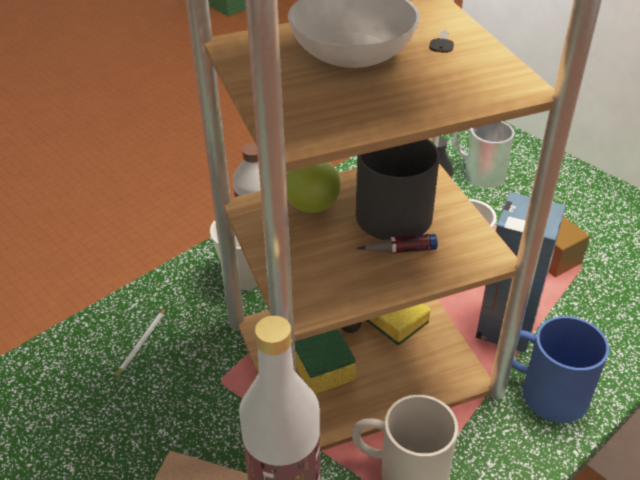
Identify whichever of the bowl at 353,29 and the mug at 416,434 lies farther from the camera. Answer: mug
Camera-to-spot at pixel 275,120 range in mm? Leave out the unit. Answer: 575
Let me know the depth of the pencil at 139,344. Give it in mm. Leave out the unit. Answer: 1028
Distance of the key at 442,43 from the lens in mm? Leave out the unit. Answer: 756
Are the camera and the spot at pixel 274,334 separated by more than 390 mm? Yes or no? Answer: Yes
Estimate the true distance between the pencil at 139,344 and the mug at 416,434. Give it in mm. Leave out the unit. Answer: 386
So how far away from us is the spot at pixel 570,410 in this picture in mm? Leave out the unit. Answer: 920
